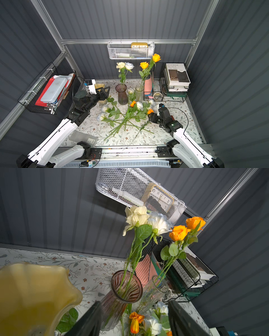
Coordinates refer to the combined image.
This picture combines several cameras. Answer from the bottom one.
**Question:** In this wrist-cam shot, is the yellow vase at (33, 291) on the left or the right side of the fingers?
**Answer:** left

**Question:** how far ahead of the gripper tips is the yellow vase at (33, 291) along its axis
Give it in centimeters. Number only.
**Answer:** 7.7

